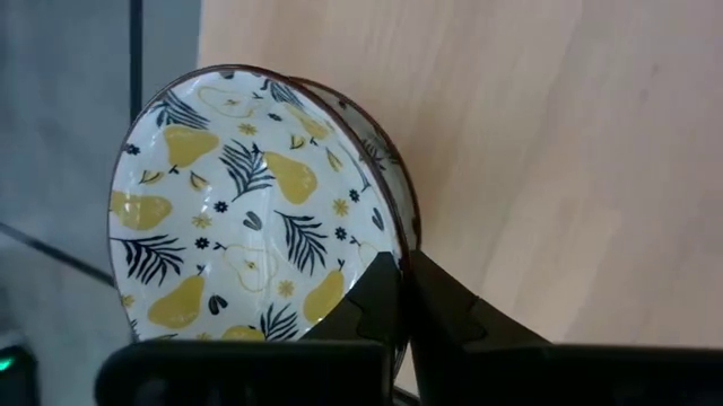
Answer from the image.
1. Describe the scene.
Two white dishes with brown rims overlap near the edge of a light wooden surface, with a grey tiled area to the left. The front dish is decorated with yellow pears and dark leaves. Black gripper fingers reach in from the bottom at the dishes' rims.
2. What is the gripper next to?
The black gripper is at the edge of the patterned dishes.
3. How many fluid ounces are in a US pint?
16 fluid ounces
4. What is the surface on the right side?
A light wooden surface
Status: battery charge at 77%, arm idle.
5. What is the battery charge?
77%
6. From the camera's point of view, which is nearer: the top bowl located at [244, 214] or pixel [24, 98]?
top bowl located at [244, 214]
